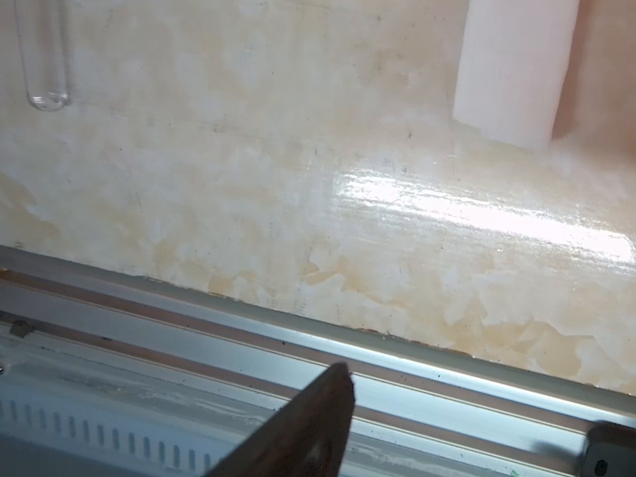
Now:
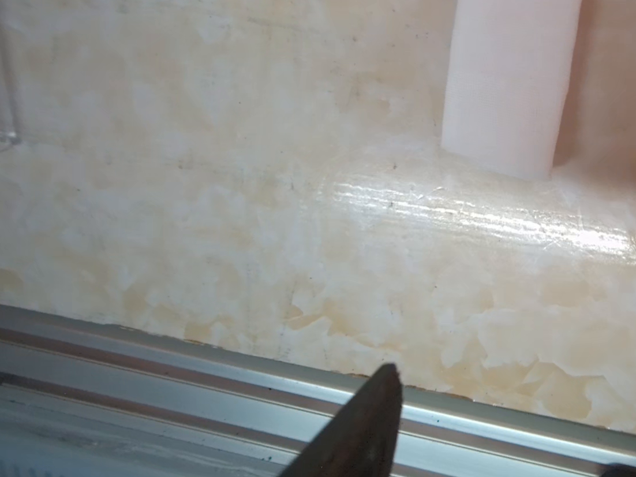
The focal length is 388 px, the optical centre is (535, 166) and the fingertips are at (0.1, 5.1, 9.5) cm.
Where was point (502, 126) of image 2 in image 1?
[508, 101]
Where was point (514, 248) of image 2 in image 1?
[515, 212]
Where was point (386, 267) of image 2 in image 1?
[398, 228]
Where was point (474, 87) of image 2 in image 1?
[484, 65]
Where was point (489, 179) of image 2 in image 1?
[494, 149]
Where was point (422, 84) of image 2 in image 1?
[438, 61]
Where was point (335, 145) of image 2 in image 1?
[356, 115]
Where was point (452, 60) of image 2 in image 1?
[466, 40]
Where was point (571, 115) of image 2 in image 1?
[570, 93]
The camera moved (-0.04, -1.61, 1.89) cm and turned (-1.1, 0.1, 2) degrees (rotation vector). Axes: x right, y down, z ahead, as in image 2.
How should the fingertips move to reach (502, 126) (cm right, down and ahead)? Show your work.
Same point in image 1: (508, 101)
Lens distortion: small, but non-square pixels can throw off triangulation
Depth ≈ 16.7 cm
Right of the camera = (x - centre x) × depth / focal length = (502 - 535) × 16.7 / 388 = -1.4 cm
Down from the camera = (y - centre y) × depth / focal length = (126 - 166) × 16.7 / 388 = -1.7 cm
Offset = (right, down, depth) - fingertips = (-1.4, -1.7, 16.7) - (0.1, 5.1, 9.5) = (-1.5, -6.8, 7.2) cm
Would closing now pinch that exact spot? no
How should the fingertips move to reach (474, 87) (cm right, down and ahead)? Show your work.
Same point in image 1: (484, 65)
Lens distortion: small, but non-square pixels can throw off triangulation
Depth ≈ 16.4 cm
Right of the camera ≈ -2.6 cm
Down from the camera ≈ -3.1 cm
Offset = (right, down, depth) - fingertips = (-2.6, -3.1, 16.4) - (0.1, 5.1, 9.5) = (-2.7, -8.2, 6.9) cm
Would closing now pinch that exact spot? no
